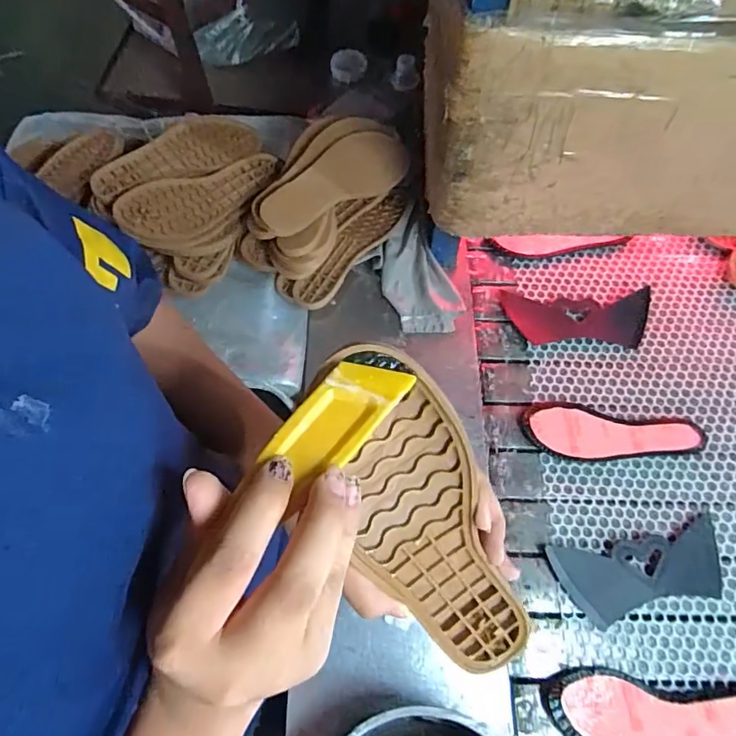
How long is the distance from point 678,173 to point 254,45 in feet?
3.09

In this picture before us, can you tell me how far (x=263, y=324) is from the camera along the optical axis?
28.24 inches

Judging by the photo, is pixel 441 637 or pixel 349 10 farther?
pixel 349 10

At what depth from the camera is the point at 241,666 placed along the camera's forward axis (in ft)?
0.59

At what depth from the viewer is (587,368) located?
2.367 ft

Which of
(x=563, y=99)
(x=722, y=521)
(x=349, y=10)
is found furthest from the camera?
(x=349, y=10)

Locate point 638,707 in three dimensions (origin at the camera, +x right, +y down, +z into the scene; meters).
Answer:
(0.291, 0.366, 0.541)

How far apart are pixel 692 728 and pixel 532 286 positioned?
1.867 feet

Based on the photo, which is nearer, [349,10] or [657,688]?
[657,688]

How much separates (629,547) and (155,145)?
2.652ft

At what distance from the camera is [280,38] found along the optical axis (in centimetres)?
112.2

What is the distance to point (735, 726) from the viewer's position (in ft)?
1.74

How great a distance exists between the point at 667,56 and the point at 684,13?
0.03m

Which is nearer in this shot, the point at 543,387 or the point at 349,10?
the point at 543,387

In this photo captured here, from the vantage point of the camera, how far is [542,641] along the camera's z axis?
57.8cm

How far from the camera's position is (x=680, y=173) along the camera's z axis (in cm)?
56.5

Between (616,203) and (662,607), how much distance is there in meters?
0.48

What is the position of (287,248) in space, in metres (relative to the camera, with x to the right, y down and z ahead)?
(-0.104, -0.156, 0.654)

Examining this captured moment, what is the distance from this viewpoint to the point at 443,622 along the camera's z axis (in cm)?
31.4

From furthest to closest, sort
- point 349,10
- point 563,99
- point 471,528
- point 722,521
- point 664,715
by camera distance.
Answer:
point 349,10 > point 722,521 > point 664,715 > point 563,99 > point 471,528

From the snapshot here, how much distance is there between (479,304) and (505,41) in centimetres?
37.8

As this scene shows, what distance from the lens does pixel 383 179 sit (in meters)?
0.69

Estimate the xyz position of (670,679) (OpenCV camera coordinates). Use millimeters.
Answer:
(337, 347, 561)
